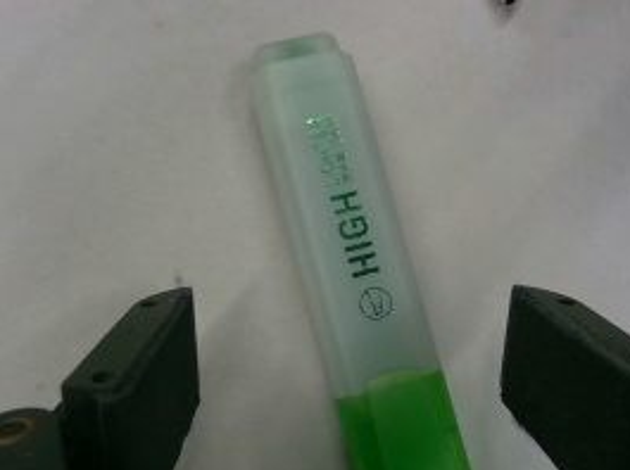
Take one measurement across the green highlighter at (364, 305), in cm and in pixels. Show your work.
Physical span ≈ 2.3 cm
Edges: (315, 320), (418, 290)
Apparent span = √((418 − 315)² + (320 − 290)²) = 107 px
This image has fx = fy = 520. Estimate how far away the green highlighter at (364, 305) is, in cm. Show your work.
Depth = focal length × physical span ÷ apparent span = 520 × 2.3 ÷ 107 = 11.2 cm
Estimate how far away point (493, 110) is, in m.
0.135
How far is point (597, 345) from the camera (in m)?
0.073
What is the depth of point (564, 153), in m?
0.135
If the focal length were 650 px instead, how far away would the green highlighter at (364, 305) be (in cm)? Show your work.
Depth = focal length × physical span ÷ apparent span = 650 × 2.3 ÷ 107 = 14.0 cm
